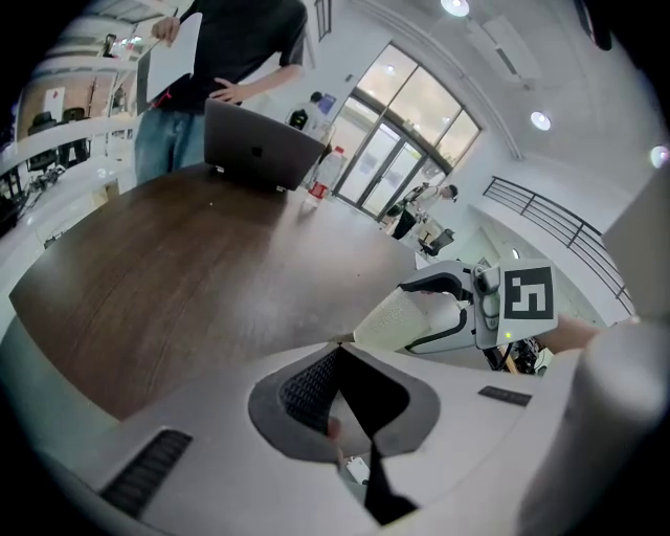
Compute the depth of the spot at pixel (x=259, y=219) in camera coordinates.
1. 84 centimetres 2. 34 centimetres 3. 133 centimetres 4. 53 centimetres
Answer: 2. 34 centimetres
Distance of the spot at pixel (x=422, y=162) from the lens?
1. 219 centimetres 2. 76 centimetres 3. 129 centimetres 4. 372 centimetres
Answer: 4. 372 centimetres
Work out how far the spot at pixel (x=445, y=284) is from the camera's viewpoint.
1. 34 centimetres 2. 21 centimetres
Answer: 2. 21 centimetres
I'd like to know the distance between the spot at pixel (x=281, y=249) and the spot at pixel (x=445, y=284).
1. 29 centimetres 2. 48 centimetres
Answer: 1. 29 centimetres
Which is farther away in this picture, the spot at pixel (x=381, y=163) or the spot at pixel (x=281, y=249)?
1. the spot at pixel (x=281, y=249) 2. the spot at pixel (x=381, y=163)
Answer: 2. the spot at pixel (x=381, y=163)
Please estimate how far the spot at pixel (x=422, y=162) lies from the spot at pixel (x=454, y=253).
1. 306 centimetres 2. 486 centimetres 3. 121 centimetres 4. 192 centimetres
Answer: 1. 306 centimetres
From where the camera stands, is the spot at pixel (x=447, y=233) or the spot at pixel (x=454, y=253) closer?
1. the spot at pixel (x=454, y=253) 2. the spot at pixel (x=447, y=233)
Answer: 2. the spot at pixel (x=447, y=233)
